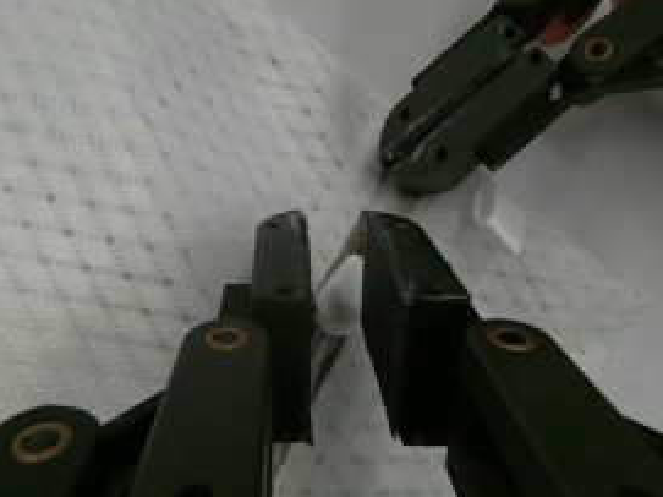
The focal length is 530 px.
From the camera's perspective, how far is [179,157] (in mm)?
115

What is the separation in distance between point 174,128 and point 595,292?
12.6 centimetres

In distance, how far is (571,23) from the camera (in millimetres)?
143

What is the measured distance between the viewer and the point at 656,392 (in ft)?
0.547

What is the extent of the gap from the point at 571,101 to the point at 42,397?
122 mm

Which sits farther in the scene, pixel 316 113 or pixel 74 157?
pixel 316 113

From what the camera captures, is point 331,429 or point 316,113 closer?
point 331,429

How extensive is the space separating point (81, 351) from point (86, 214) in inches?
1.06

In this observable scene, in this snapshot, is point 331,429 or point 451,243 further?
point 451,243

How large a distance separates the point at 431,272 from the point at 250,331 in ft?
0.093

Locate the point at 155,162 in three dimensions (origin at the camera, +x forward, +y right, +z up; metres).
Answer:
(0.111, -0.038, 0.018)

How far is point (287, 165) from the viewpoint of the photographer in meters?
0.128

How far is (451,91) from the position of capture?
11.9 cm

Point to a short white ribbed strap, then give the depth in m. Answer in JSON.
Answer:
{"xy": [500, 214], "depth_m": 0.117}

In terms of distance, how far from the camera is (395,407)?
0.079 meters

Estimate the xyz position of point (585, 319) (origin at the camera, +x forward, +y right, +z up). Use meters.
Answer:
(0.157, 0.071, -0.020)

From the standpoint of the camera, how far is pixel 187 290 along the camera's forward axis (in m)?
0.106

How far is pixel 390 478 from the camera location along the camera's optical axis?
4.47 inches
